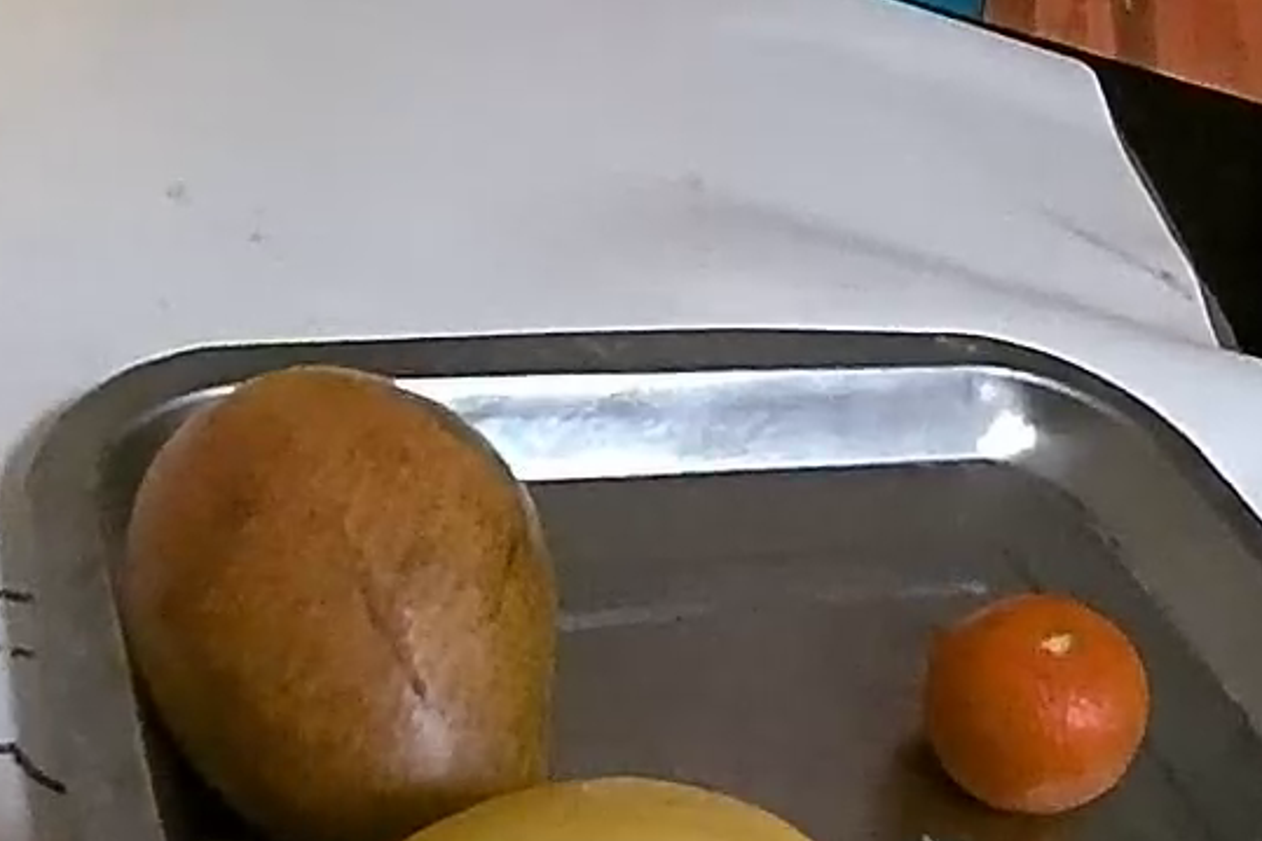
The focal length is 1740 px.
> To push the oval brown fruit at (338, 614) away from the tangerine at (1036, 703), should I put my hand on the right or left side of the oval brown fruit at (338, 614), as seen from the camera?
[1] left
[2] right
[2]
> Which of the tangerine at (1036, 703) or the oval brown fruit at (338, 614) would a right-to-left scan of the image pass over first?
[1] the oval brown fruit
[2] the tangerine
[2]
